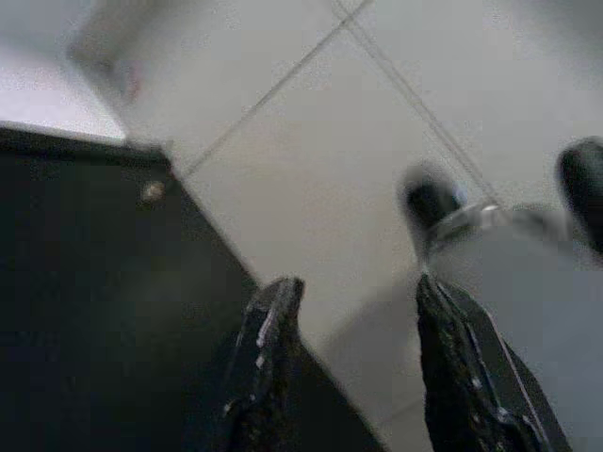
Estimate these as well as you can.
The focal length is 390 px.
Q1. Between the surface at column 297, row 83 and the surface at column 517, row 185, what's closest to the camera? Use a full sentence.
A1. Comparing how far the surface at column 297, row 83 and the surface at column 517, row 185 are from the camera, the nearer is the surface at column 517, row 185.

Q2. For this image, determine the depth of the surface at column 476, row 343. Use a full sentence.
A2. Seen from the camera, the surface at column 476, row 343 lies at a depth of 7.9 centimetres.

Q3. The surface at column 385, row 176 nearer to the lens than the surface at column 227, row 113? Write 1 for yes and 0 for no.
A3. 1

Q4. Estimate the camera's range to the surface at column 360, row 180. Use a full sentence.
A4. The distance between the lens and the surface at column 360, row 180 is 61.7 centimetres.

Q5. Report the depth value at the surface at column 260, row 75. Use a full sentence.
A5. The range from the camera to the surface at column 260, row 75 is 67.6 centimetres.

